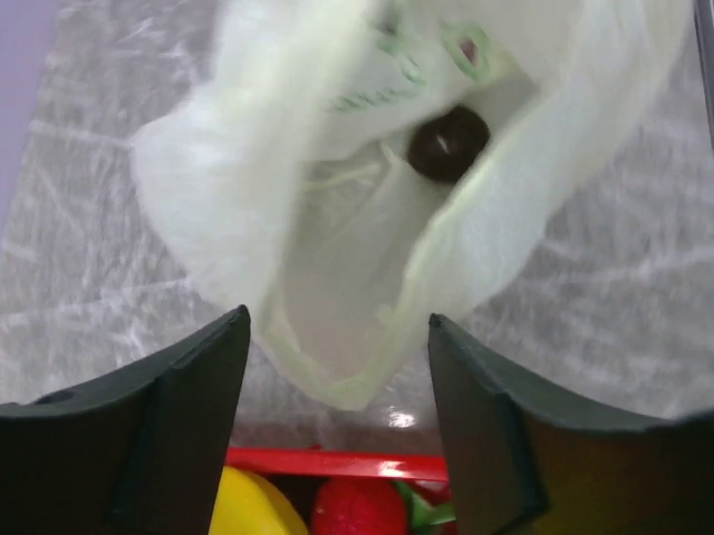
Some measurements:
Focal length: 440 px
what depth is point (642, 327) at
[cm] Round it. Just the number. Answer: 32
Point (153, 363) vs point (360, 418): is the first one farther from the camera? Return a boolean. Answer: false
quick q: point (251, 472) under 60 centimeters from the cam? Return a boolean. Answer: true
Estimate the distance from the camera to point (184, 444). [cm] Round it. Just the number. Answer: 10
